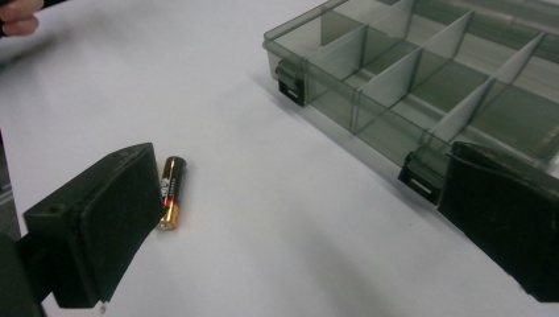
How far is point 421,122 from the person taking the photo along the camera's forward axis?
0.681ft

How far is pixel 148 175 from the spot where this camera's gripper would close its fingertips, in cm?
5.5

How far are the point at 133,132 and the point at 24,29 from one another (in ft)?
0.643

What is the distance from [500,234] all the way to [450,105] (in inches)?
6.15

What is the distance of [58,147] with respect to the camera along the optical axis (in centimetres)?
23.5

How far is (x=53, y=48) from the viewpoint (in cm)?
33.6

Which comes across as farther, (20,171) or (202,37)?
(202,37)

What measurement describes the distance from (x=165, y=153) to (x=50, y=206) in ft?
0.543

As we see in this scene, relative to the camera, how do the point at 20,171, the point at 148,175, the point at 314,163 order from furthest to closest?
the point at 20,171 → the point at 314,163 → the point at 148,175

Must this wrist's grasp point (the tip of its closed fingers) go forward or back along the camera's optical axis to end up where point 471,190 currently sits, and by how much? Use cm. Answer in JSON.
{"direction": "back", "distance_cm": 3.3}

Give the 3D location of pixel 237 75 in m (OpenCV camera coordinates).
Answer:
(-0.038, -0.075, 0.263)

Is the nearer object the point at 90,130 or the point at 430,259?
the point at 430,259

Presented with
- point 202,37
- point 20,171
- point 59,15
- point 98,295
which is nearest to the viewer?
point 98,295

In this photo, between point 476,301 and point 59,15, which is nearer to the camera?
point 476,301

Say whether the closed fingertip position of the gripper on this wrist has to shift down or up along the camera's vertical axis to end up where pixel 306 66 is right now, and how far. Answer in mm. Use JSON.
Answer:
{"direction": "up", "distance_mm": 70}

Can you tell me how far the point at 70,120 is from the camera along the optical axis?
0.253 meters

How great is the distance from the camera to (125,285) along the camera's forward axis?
0.160 meters

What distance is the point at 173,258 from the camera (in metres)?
0.166

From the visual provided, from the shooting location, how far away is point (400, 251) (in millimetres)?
154

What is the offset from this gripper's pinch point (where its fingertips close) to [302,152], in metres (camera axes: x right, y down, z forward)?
(0.008, -0.011, 0.090)

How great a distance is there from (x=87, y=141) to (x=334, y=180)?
201mm

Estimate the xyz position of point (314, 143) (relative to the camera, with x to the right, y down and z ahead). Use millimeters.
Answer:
(25, -11, 206)

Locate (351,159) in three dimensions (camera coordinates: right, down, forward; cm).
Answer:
(4.9, 0.1, 19.5)

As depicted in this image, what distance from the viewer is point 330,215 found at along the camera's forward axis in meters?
0.171

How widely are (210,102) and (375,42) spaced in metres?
0.142

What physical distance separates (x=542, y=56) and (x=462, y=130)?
0.247ft

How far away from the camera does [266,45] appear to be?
0.733 ft
